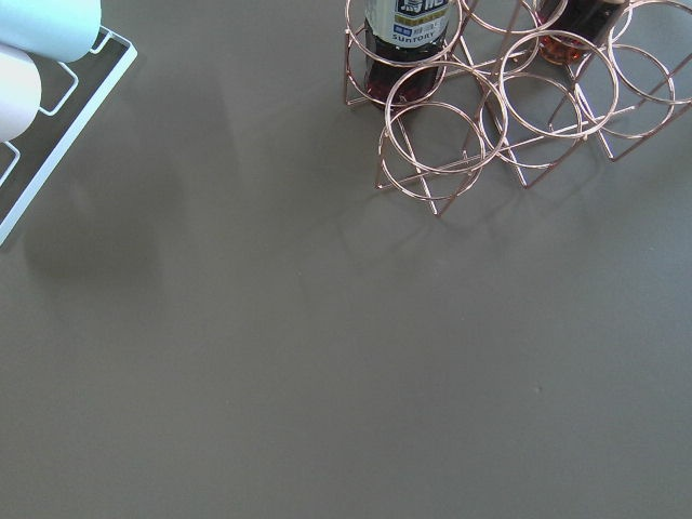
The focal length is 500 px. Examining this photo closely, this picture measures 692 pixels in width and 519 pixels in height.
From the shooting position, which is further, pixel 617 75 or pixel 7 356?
pixel 617 75

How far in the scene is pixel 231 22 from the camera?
1.625 feet

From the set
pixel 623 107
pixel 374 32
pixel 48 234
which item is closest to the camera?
pixel 374 32

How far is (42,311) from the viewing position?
438 mm

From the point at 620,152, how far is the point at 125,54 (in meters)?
0.479

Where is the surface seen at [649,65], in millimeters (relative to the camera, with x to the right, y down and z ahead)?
(301, -196, 497)

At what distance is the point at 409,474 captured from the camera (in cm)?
42.0

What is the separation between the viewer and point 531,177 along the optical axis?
1.547ft

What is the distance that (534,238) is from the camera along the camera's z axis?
46.1cm

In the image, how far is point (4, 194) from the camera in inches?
17.82

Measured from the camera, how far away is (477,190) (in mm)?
468

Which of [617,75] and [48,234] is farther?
[617,75]

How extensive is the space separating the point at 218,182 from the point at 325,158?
10.1cm

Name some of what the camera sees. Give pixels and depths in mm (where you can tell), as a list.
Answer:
- wire rack [507, 108]
- bottle [410, 32]: 357 mm

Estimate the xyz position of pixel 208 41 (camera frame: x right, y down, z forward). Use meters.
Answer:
(-0.135, -0.216, 0.491)

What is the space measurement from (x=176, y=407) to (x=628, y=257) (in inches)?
16.61

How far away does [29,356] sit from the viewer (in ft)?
1.413

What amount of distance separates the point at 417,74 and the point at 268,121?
0.490ft
